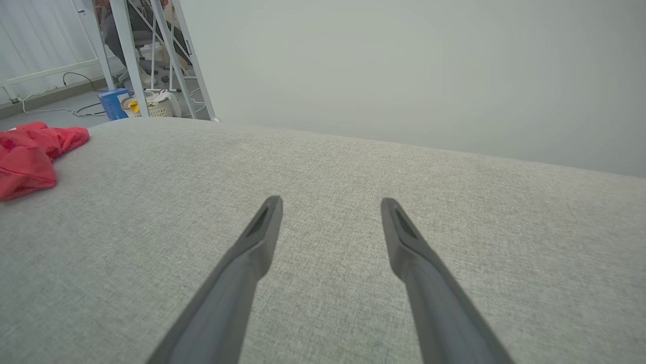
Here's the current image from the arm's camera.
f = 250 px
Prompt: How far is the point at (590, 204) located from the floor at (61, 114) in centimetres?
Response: The vector from the point at (590, 204) to the floor at (61, 114) has a length of 251.6 centimetres.

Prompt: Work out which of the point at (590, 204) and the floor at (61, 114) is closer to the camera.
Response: Depth-wise, of the point at (590, 204) and the floor at (61, 114), the nearer is the point at (590, 204).

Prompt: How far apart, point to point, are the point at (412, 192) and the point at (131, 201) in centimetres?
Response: The distance separating the point at (412, 192) and the point at (131, 201) is roughly 23.5 centimetres.

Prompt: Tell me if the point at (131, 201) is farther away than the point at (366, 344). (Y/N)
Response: Y

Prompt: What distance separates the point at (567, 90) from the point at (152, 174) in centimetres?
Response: The distance separating the point at (567, 90) and the point at (152, 174) is roughly 52.5 centimetres.

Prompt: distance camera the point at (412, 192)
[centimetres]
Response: The picture puts the point at (412, 192) at a depth of 19.8 centimetres.

